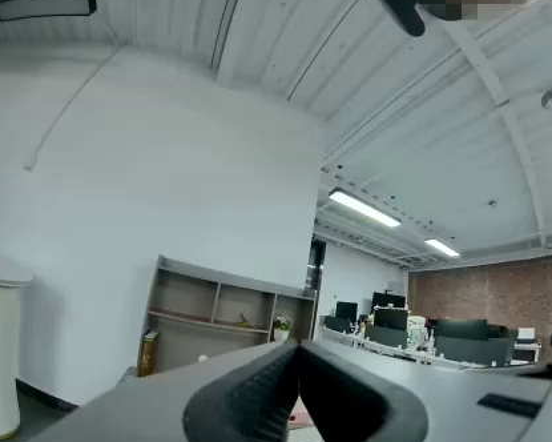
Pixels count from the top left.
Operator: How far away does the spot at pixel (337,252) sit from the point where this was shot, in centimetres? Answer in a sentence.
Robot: In this image, the depth of the spot at pixel (337,252) is roughly 459.5 cm.
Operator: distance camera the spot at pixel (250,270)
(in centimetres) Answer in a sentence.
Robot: The spot at pixel (250,270) is at a depth of 114.9 cm.
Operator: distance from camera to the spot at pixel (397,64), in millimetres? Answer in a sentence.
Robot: The distance between the lens and the spot at pixel (397,64) is 1168 mm.
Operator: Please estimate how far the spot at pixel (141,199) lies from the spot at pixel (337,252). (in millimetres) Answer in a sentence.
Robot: The direct distance between the spot at pixel (141,199) and the spot at pixel (337,252) works out to 4287 mm.
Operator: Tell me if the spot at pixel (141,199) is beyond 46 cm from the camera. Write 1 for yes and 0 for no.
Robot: 1
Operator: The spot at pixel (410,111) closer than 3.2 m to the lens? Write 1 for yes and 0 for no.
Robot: 1
